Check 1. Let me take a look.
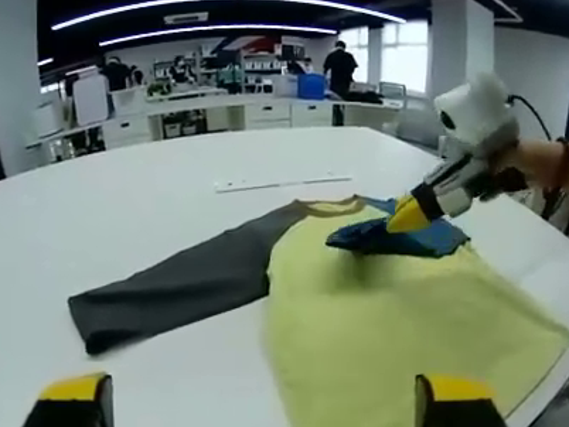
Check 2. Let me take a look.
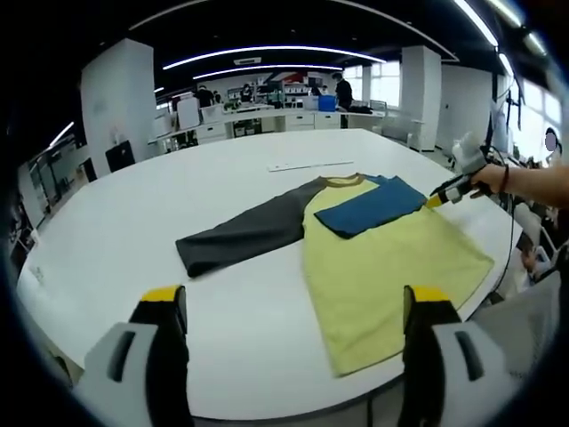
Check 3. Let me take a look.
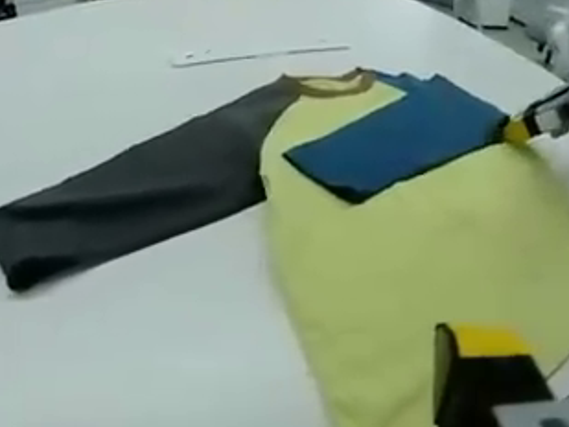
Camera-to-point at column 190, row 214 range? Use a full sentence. The picture puts the point at column 190, row 214 at a depth of 12.0 inches.
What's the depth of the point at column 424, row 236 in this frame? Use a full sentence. The z-distance from the camera to the point at column 424, row 236 is 12.1 inches.
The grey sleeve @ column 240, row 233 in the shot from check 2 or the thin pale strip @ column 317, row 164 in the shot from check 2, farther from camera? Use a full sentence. From the camera's viewpoint, the farther of the grey sleeve @ column 240, row 233 in the shot from check 2 and the thin pale strip @ column 317, row 164 in the shot from check 2 is the thin pale strip.
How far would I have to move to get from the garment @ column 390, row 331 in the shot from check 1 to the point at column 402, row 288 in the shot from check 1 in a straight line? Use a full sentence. A straight line from the garment @ column 390, row 331 in the shot from check 1 to the point at column 402, row 288 in the shot from check 1 would be 2.9 inches long.
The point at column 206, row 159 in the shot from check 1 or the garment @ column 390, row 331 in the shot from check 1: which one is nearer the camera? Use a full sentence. Of the point at column 206, row 159 in the shot from check 1 and the garment @ column 390, row 331 in the shot from check 1, the camera is closer to the garment @ column 390, row 331 in the shot from check 1.
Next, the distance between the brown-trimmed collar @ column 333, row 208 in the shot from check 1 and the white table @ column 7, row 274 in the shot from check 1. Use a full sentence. From the brown-trimmed collar @ column 333, row 208 in the shot from check 1 to the white table @ column 7, row 274 in the shot from check 1 it is 22.6 inches.
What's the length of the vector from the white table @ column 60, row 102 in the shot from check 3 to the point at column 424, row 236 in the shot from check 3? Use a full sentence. A string stretched from the white table @ column 60, row 102 in the shot from check 3 to the point at column 424, row 236 in the shot from check 3 would measure 18.1 inches.
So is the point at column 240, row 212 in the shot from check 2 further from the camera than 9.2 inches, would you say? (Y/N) Y
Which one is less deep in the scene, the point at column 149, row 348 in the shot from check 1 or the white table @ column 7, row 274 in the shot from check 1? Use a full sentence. Between the point at column 149, row 348 in the shot from check 1 and the white table @ column 7, row 274 in the shot from check 1, the lens is nearest to the point at column 149, row 348 in the shot from check 1.
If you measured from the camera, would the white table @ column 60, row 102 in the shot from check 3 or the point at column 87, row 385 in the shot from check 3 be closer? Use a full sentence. Between the white table @ column 60, row 102 in the shot from check 3 and the point at column 87, row 385 in the shot from check 3, the one more in the foreground is the point at column 87, row 385 in the shot from check 3.
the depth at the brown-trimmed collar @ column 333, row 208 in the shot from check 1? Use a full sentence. The z-distance from the camera to the brown-trimmed collar @ column 333, row 208 in the shot from check 1 is 20.1 inches.
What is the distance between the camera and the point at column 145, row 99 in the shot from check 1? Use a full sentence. Along the camera's viewing axis, the point at column 145, row 99 in the shot from check 1 is 84.7 inches out.
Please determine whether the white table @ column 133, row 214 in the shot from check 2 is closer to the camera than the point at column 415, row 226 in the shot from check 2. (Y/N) N
